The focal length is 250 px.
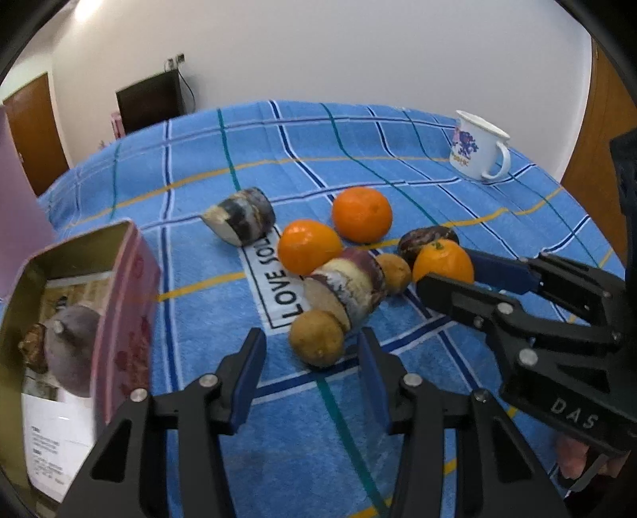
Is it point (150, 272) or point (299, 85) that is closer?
point (150, 272)

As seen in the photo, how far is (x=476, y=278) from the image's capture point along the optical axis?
0.124 metres

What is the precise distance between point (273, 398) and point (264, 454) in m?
0.030

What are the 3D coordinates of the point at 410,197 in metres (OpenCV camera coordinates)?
(0.103, -0.079, 0.231)

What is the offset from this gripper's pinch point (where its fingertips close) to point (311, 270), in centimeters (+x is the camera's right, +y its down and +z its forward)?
(0.0, -3.6, 1.9)

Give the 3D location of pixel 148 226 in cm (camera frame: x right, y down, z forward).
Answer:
(-15.2, -4.2, 18.6)

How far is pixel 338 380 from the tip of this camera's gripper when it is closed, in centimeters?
2.9

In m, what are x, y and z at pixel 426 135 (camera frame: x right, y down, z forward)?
(0.202, -0.243, 0.345)

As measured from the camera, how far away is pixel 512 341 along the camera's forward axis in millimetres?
61

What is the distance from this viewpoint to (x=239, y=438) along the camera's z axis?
93 millimetres

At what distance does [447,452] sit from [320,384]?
8.1 cm

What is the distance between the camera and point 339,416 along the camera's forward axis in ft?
0.339

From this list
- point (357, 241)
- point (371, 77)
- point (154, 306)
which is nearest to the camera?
point (154, 306)

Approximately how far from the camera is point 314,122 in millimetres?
299

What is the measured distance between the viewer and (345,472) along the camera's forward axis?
8.4 cm

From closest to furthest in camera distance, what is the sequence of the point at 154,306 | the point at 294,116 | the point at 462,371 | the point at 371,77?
the point at 462,371 → the point at 154,306 → the point at 294,116 → the point at 371,77

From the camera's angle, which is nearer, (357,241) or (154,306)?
(154,306)

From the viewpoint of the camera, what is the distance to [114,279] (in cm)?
9.5

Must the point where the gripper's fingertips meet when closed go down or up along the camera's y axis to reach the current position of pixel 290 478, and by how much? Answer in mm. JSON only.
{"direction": "down", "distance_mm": 59}

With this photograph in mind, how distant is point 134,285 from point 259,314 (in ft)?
0.259

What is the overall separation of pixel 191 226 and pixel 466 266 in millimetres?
205

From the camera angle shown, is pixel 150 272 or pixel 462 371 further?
pixel 150 272

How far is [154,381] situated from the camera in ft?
0.352

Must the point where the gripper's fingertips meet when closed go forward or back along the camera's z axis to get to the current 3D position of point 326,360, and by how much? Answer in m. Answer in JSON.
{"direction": "back", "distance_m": 0.019}

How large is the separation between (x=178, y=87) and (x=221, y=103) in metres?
0.341

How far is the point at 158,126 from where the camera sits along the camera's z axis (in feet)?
0.816

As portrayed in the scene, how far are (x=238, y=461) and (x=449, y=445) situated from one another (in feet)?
0.350
